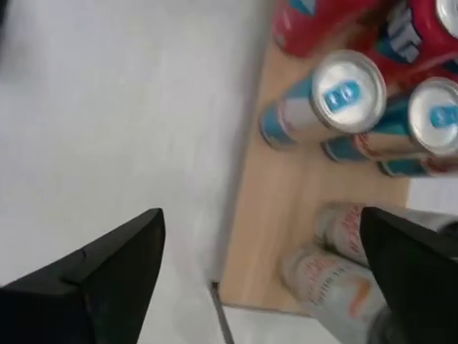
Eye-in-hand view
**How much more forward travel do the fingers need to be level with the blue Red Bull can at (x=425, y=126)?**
I'd say 11.7 cm.

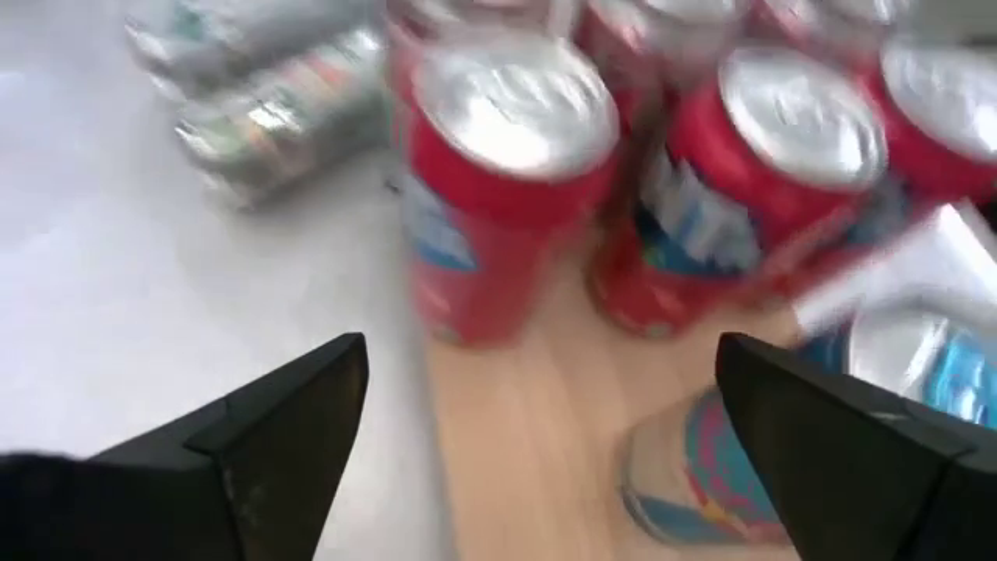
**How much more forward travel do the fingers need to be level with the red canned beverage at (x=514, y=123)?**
I'd say 4.3 cm.

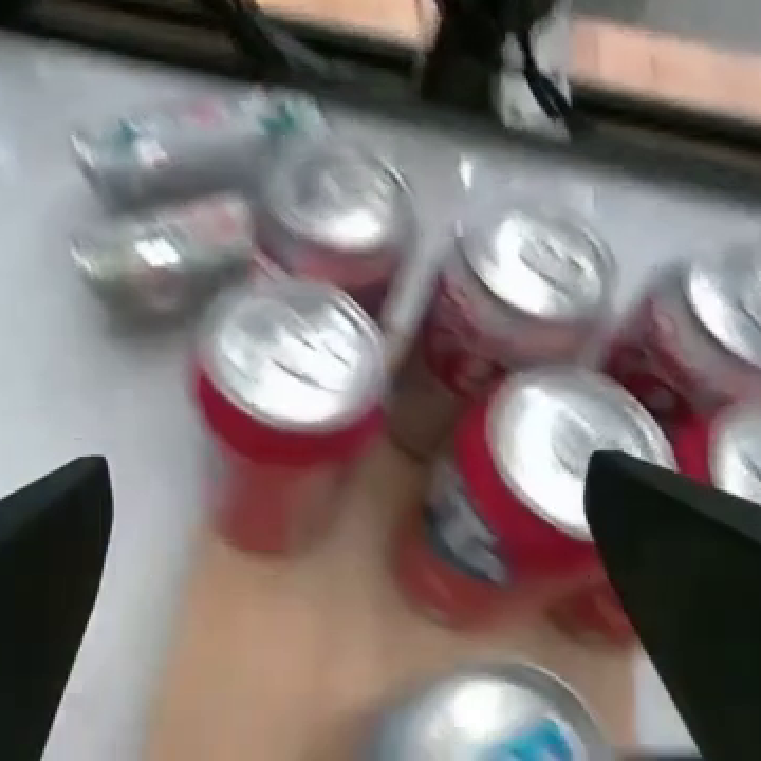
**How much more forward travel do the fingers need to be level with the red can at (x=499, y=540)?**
I'd say 7.8 cm.

